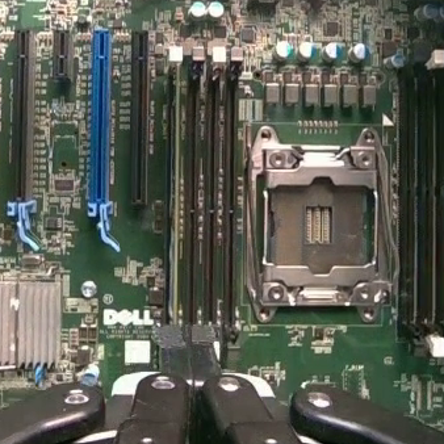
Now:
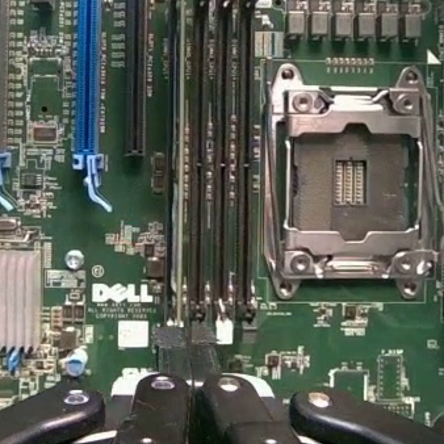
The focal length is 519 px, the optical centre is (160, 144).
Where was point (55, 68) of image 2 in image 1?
[73, 130]
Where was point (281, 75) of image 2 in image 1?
[261, 135]
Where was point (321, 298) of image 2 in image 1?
[294, 322]
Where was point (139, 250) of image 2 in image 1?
[143, 281]
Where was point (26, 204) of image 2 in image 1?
[49, 243]
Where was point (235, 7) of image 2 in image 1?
[222, 79]
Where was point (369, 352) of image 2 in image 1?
[335, 367]
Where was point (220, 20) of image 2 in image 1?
[209, 91]
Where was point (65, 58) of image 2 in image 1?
[80, 122]
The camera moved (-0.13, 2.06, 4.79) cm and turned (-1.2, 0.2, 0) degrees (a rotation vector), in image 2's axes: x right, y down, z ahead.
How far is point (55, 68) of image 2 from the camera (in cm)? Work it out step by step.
In image 1: (73, 130)
Lens distortion: small
Corrected for the turn = (73, 130) rotated by (1.2, -0.2, 0) degrees = (71, 119)
Parallax in y = 119 - 68 = 51 px
Pixels from centre = 119 - 144 = -25 px
Depth = (focal length × move down - pixels from centre × move ahead) / parallax = (519 × 2.06 - (-25) × 4.79) / 51 = (1069.14 - (-119.75)) / 51 = 1188.89 / 51 = 23.3 cm
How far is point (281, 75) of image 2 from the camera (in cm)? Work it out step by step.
In image 1: (261, 135)
Lens distortion: small
Corrected for the turn = (261, 135) rotated by (1.2, -0.2, 0) degrees = (259, 124)
Parallax in y = 124 - 75 = 49 px
Pixels from centre = 124 - 144 = -20 px
Depth = (focal length × move down - pixels from centre × move ahead) / parallax = (519 × 2.06 - (-20) × 4.79) / 49 = (1069.14 - (-95.8)) / 49 = 1164.94 / 49 = 23.8 cm
